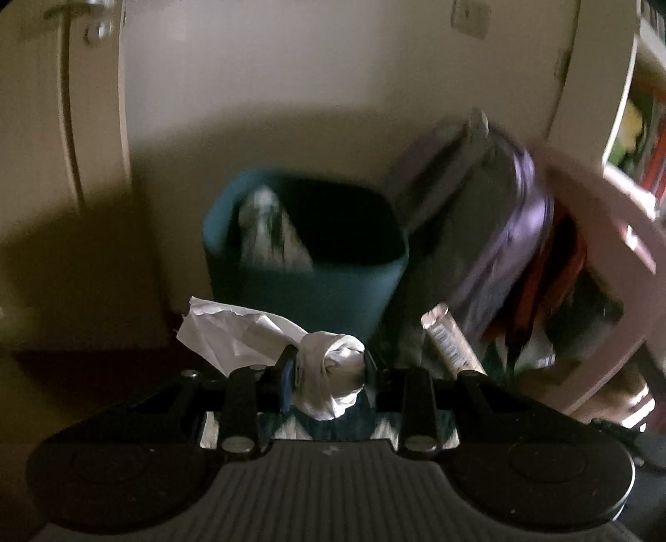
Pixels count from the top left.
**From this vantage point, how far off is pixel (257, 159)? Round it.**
It's roughly 63 centimetres from the lens.

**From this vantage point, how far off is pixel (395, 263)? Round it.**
It's roughly 30 centimetres from the lens.

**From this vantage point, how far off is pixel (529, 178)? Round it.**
It's roughly 38 centimetres from the lens.

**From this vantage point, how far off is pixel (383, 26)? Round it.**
It's roughly 45 centimetres from the lens.

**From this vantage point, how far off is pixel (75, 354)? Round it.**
It's roughly 78 centimetres from the lens.

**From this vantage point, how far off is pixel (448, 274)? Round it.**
It's roughly 46 centimetres from the lens.

